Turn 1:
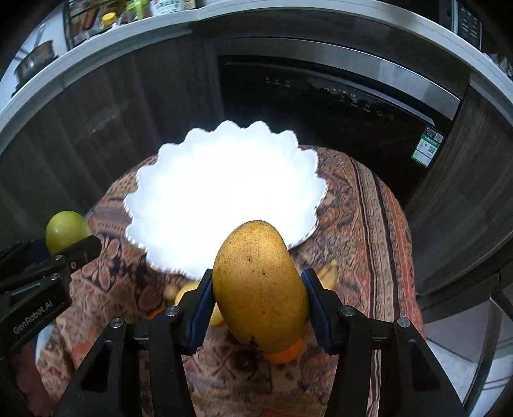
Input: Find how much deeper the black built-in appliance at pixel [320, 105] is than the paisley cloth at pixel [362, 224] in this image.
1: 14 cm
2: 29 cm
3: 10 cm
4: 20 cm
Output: 3
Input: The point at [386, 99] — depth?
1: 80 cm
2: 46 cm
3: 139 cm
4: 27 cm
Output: 4
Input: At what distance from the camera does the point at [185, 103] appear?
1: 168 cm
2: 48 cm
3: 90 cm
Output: 2
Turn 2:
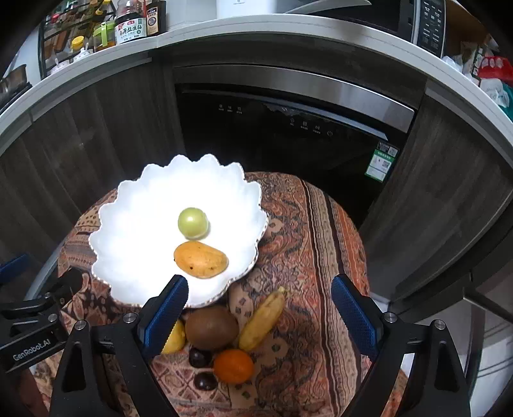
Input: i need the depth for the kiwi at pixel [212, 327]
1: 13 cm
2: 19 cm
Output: 2
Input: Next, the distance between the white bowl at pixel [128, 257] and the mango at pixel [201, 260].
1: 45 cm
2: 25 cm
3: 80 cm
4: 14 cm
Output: 4
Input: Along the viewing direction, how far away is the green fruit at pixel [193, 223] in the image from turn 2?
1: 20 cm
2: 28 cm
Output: 2
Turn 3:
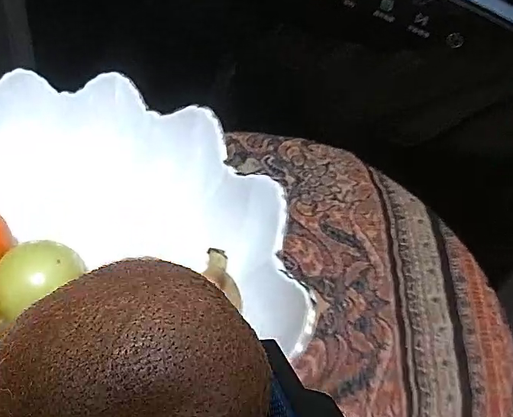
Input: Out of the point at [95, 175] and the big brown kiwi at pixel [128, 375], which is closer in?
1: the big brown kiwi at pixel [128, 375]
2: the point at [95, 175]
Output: 1
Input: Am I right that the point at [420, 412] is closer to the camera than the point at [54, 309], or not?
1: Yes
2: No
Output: 2
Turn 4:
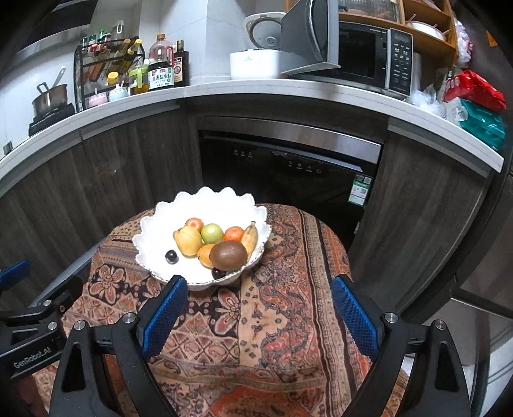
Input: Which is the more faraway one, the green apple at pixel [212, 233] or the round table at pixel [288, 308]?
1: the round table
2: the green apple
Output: 2
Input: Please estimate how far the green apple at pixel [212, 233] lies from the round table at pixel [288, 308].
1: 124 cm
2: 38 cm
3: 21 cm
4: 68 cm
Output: 3
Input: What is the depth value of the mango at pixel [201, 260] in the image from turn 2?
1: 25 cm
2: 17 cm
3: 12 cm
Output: 1
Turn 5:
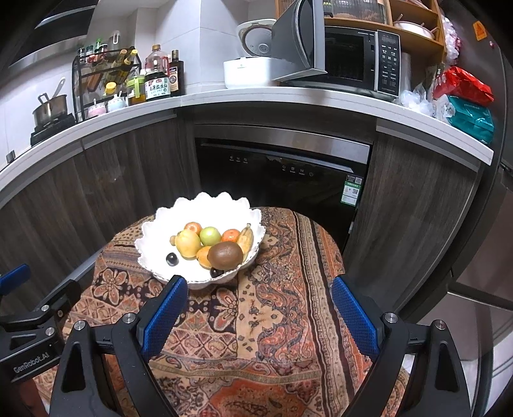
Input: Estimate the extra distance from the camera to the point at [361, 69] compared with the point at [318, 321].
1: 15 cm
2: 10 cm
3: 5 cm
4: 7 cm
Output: 1
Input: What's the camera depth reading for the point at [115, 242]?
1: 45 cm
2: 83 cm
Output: 1
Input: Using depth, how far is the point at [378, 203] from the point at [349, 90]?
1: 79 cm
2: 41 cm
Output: 2
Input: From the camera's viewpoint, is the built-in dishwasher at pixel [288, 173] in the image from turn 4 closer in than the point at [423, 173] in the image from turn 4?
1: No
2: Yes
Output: 1
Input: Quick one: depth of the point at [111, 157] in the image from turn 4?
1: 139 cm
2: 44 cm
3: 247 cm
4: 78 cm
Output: 2
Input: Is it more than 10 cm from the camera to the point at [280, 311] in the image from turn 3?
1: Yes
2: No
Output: 1
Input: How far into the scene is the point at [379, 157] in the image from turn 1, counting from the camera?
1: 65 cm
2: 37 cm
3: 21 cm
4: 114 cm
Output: 2
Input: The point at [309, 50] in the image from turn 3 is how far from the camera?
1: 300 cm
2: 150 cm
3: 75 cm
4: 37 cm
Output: 4
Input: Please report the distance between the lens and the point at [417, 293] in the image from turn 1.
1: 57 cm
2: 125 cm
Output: 1
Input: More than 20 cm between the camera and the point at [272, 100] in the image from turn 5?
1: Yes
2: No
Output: 1
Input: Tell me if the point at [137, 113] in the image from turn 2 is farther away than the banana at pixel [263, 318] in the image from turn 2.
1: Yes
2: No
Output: 1
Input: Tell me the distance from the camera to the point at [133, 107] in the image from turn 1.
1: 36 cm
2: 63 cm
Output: 1
